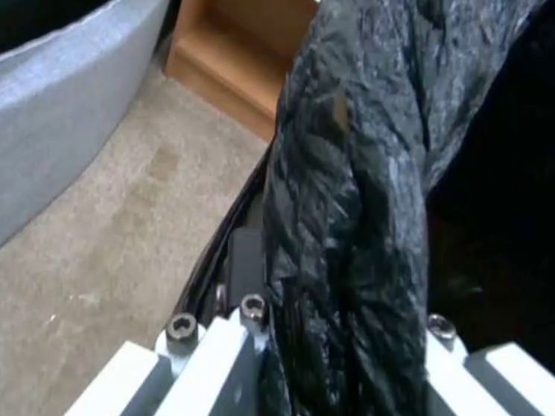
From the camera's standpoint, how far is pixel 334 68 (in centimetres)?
9.1

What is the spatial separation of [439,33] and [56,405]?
0.448m

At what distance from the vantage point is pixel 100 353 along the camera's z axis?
43.3cm

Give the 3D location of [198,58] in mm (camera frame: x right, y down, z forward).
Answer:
(-185, -262, 849)

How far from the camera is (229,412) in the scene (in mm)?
70

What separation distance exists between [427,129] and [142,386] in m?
0.080

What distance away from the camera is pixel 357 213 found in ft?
0.262

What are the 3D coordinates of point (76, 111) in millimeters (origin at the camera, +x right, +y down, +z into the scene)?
(-273, -99, 477)

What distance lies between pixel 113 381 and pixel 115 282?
1.556 feet

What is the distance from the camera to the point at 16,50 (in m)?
0.378

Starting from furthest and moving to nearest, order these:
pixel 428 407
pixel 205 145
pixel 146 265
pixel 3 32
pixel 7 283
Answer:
pixel 205 145
pixel 146 265
pixel 7 283
pixel 3 32
pixel 428 407

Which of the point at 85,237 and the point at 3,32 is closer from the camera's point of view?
the point at 3,32

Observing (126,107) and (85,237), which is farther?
(126,107)

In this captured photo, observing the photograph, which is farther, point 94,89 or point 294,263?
point 94,89

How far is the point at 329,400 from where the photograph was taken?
0.243 ft

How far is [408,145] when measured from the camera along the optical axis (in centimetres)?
8.3

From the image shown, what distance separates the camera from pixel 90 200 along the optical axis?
1.813 ft

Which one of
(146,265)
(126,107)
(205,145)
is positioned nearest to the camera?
(146,265)

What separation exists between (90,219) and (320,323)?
1.780 ft

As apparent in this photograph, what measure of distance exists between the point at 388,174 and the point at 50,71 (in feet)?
1.477

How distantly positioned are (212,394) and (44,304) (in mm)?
466

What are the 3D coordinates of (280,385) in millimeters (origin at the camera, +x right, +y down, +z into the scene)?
(1, 29, 80)

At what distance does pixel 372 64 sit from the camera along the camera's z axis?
90mm
